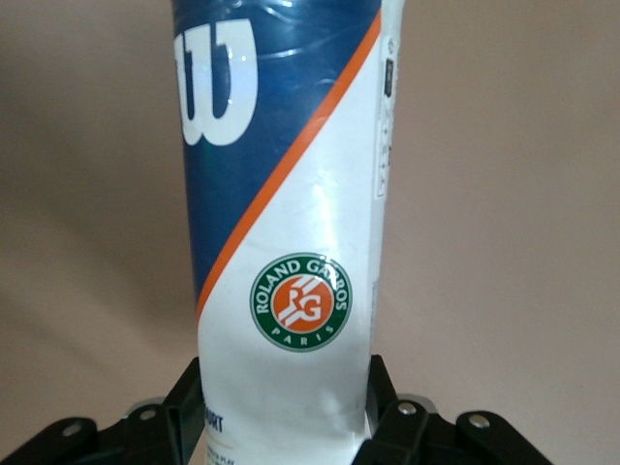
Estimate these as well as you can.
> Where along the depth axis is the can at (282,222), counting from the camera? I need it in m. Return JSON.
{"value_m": 0.103}
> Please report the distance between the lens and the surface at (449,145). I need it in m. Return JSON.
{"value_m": 0.302}
